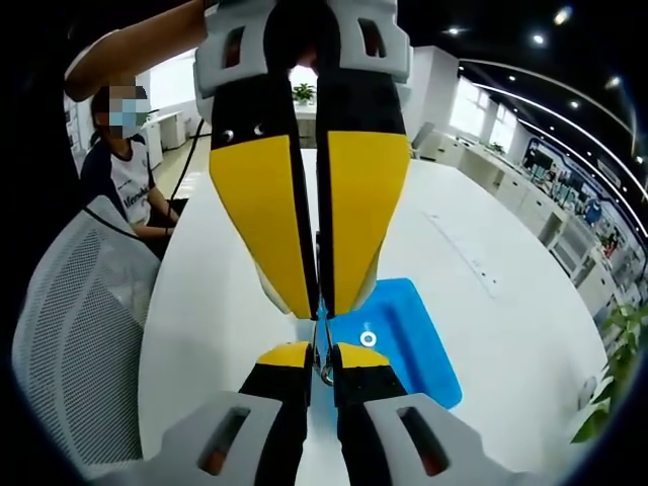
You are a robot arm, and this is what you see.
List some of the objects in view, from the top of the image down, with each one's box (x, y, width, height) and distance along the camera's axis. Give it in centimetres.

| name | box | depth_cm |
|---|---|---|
| green potted plant | [293, 83, 22, 22] | 250.2 |
| white cabinet | [158, 112, 28, 37] | 266.7 |
| white cabinet | [434, 137, 32, 30] | 263.9 |
| blue plastic tray | [330, 278, 132, 131] | 26.7 |
| metal ring | [359, 331, 18, 16] | 24.0 |

